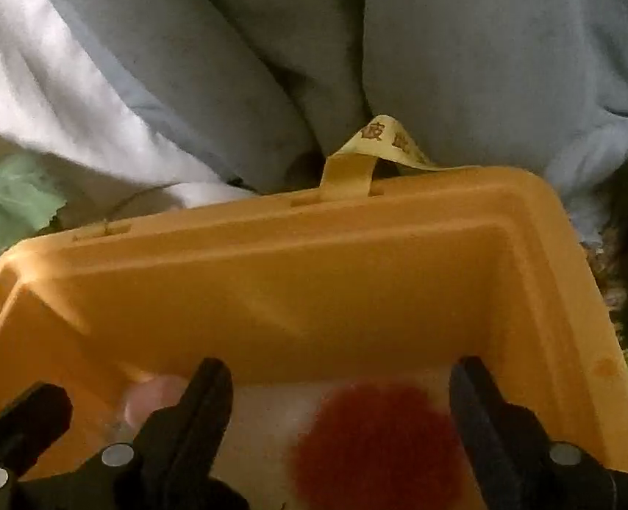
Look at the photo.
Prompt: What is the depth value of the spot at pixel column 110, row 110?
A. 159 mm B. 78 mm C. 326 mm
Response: C

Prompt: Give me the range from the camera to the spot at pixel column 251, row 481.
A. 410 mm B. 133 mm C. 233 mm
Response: C

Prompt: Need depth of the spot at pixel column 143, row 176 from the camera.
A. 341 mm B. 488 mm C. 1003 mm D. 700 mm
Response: A

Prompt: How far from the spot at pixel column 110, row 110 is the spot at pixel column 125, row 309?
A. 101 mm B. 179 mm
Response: B

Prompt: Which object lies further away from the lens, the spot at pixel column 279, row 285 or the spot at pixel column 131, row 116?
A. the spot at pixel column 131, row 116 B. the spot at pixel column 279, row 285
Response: A

